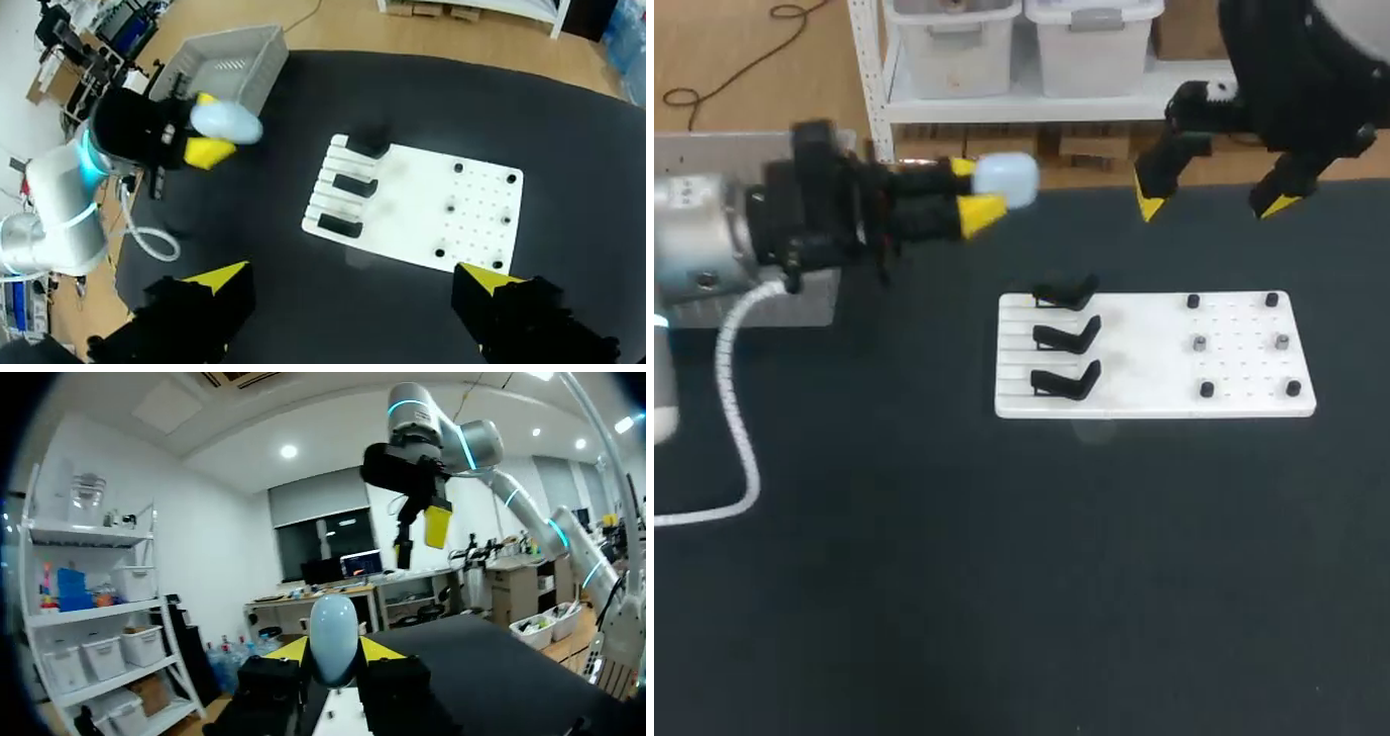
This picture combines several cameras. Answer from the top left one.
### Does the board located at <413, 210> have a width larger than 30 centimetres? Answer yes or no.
no

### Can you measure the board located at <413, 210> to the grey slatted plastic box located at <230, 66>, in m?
0.545

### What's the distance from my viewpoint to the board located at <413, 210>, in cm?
36.8

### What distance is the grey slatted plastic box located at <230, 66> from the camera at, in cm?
58.7

